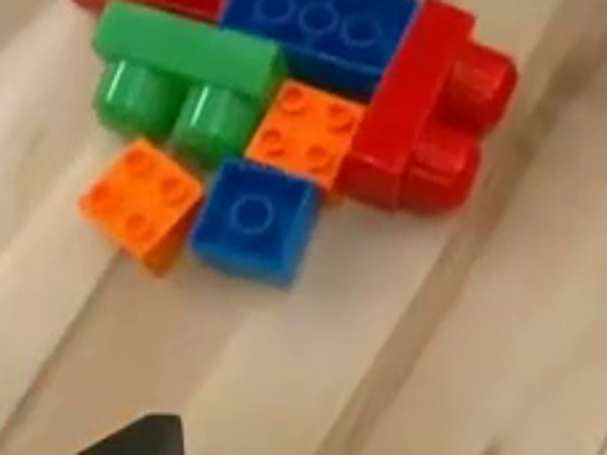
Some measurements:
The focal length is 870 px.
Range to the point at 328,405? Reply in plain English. Estimated at 0.273 meters.
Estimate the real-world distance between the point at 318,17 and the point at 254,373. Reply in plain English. My estimate is 0.124 meters.
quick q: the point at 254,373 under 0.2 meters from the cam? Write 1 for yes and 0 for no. 0
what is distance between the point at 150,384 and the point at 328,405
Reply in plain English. My estimate is 0.060 meters.
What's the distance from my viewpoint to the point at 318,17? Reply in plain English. Somewhere near 0.304 meters.
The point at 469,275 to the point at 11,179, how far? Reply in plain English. It's about 0.168 meters.
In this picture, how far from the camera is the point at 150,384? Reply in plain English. The camera is 0.285 meters from the point at 150,384.
